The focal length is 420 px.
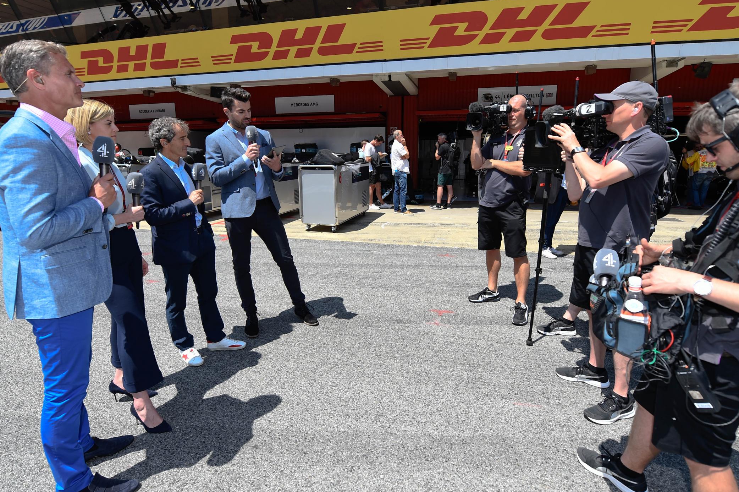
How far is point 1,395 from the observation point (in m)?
3.00

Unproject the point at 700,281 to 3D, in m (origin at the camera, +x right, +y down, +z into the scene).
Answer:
(1.05, 0.11, 1.25)

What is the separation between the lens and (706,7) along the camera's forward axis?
844cm

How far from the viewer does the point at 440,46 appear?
1039cm

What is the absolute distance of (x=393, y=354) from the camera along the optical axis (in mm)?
3359

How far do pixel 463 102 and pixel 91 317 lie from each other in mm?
12170

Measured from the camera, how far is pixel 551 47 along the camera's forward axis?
9.55m

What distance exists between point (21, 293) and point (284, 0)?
1341 cm

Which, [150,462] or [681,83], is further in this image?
[681,83]

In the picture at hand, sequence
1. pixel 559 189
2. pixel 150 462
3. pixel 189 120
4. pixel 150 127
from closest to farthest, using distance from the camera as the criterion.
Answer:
1. pixel 150 462
2. pixel 150 127
3. pixel 559 189
4. pixel 189 120

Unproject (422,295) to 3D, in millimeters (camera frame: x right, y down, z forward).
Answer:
(610, 566, 4717)

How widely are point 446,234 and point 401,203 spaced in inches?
110

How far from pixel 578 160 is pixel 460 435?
1741 mm

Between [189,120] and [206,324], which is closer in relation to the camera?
[206,324]

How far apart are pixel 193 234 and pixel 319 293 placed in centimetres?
200

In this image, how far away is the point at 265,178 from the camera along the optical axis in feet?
12.2

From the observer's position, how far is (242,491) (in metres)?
2.02

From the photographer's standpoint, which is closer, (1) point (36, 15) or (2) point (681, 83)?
(2) point (681, 83)

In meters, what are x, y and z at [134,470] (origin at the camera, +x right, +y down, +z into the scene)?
(-1.22, 1.18, 2.22)

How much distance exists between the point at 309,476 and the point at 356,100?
42.7 feet

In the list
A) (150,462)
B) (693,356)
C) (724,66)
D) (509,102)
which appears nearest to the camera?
(693,356)

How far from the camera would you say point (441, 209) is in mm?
11009

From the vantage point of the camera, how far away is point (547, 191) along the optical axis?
3229mm
